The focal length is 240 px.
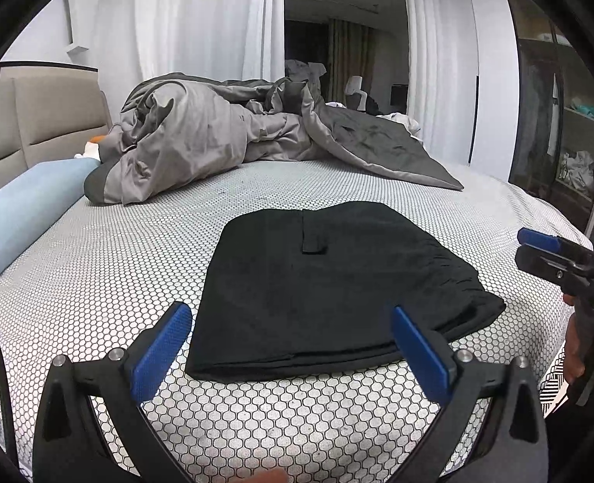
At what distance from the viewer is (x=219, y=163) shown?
1.982 ft

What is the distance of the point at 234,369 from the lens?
14.9 cm

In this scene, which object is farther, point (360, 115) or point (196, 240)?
point (360, 115)

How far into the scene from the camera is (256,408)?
0.132 meters

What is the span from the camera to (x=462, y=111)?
64.60 inches

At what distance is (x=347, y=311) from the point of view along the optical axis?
189 mm

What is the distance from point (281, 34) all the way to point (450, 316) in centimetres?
188.9

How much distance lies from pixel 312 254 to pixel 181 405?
0.189m

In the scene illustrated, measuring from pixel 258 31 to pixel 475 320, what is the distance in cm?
190.0

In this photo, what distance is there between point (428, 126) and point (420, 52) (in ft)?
2.420

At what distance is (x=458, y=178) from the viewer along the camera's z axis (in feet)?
2.329

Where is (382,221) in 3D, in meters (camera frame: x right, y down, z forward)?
(0.121, -0.029, 0.321)

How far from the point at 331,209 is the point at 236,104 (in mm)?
626

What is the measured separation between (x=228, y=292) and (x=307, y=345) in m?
0.092

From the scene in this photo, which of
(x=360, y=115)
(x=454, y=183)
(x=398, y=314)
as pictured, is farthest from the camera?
(x=360, y=115)

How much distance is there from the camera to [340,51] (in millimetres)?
3218

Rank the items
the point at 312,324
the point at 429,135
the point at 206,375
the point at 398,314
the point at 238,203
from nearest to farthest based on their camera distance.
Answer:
the point at 398,314 → the point at 206,375 → the point at 312,324 → the point at 238,203 → the point at 429,135

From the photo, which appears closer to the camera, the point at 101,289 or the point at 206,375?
the point at 206,375

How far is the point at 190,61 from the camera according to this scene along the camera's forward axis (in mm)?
1218

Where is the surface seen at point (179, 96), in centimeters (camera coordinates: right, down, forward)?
(-26.8, -33.2, 42.1)

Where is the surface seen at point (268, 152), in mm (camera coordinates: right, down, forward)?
(-105, -332, 844)

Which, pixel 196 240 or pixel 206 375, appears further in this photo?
pixel 196 240

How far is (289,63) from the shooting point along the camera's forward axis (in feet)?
10.160
